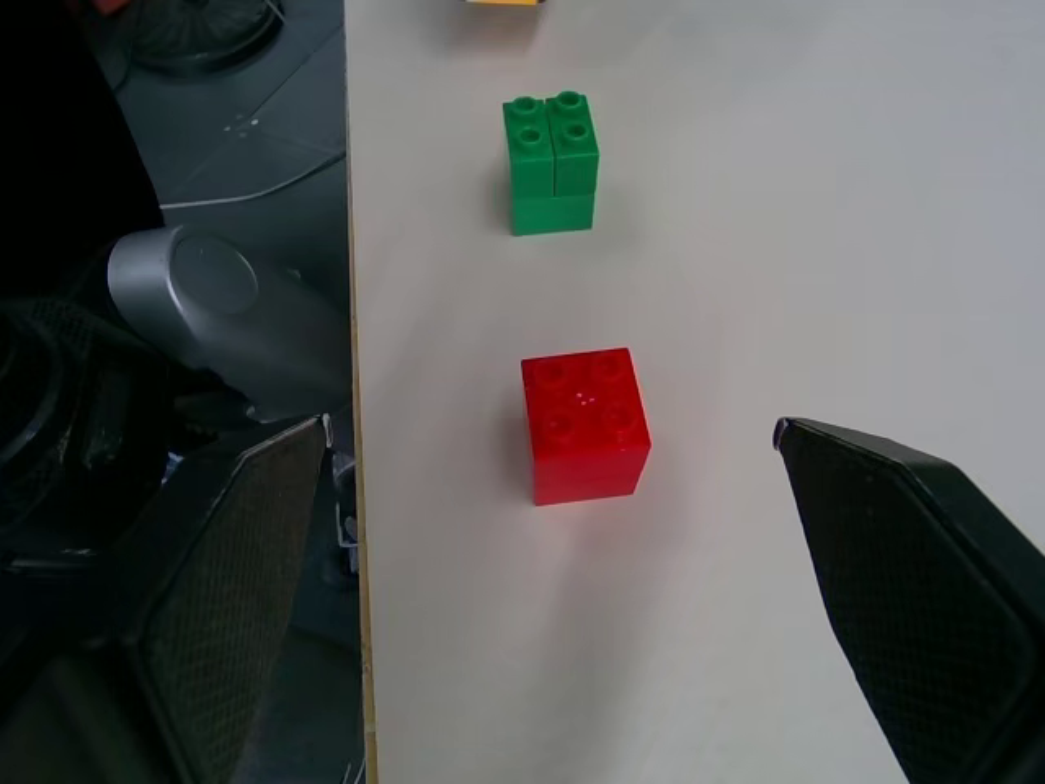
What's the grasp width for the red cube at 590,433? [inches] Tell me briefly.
Around 1.2 inches, I'd say.
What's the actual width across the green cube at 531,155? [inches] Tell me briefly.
About 0.6 inches across.
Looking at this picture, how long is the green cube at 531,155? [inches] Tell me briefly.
1.4 inches or so.
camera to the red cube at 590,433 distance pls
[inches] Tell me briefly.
Depth: 6.6 inches.
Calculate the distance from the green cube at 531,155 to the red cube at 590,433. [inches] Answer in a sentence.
The distance is about 4.1 inches.
